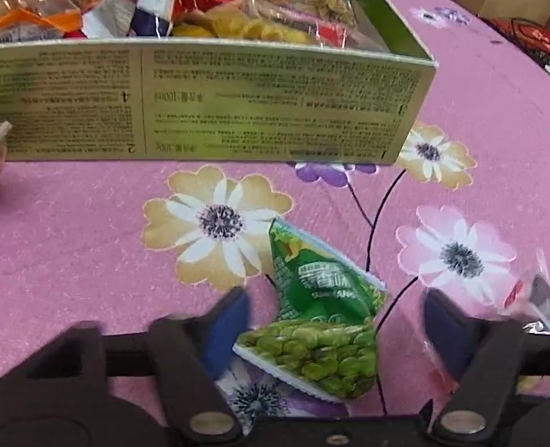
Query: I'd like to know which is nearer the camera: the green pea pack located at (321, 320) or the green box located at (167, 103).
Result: the green pea pack
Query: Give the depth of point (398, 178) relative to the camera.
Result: 23.5 centimetres
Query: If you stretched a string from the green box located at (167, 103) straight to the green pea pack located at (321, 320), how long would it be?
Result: 11.8 centimetres
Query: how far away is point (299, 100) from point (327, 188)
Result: 5.0 centimetres
